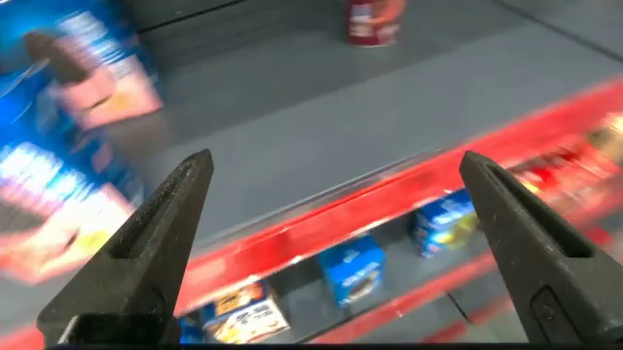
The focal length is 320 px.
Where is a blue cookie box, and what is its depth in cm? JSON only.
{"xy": [351, 261], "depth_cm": 51.8}
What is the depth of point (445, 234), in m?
0.589
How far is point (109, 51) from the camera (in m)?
0.306
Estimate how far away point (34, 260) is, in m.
0.227
